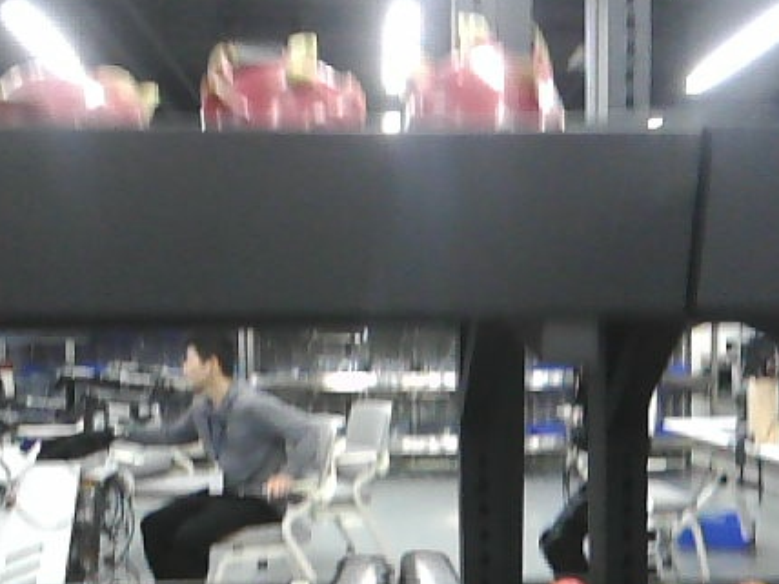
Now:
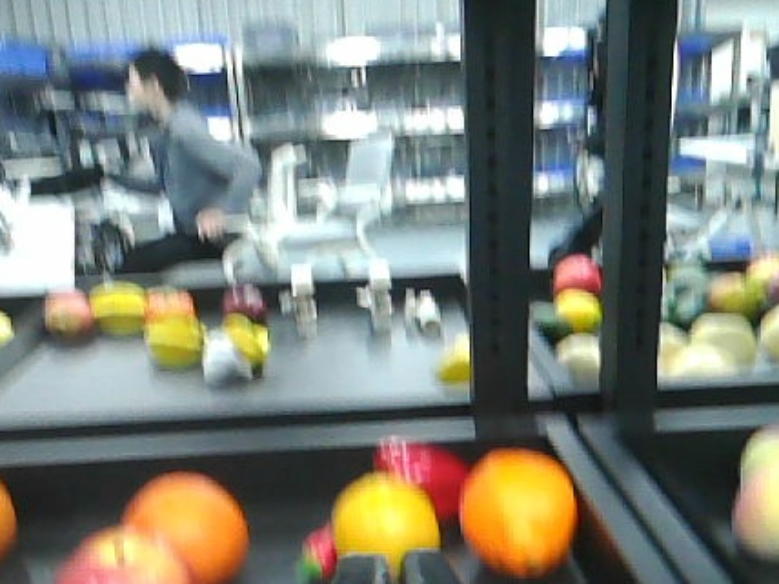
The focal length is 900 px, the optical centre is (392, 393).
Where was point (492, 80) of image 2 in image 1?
[485, 483]
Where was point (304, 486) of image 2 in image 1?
out of view
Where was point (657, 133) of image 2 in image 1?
[636, 530]
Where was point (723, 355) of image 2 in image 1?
out of view
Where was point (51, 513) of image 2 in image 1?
out of view
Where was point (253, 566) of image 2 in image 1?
out of view
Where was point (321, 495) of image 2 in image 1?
out of view
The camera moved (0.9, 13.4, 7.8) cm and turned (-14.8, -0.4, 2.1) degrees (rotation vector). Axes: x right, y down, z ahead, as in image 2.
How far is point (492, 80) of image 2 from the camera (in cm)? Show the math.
Same point in image 1: (485, 483)
Lens distortion: small
Corrected for the turn = (485, 483) rotated by (14.8, 0.4, -2.1) degrees = (491, 245)
Parallax in y = 245 − 80 = 165 px
Pixels from centre = 245 − 393 = -148 px
Depth = (focal length × move down − pixels from centre × move ahead) / parallax = (900 × 13.4 − (-148) × 7.8) / 165 = (12060 − (-1154.4)) / 165 = 13214.4 / 165 = 80.1 cm
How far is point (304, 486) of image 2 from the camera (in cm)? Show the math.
Same point in image 1: out of view, so can't triangulate
Depth ≈ 88.3 cm
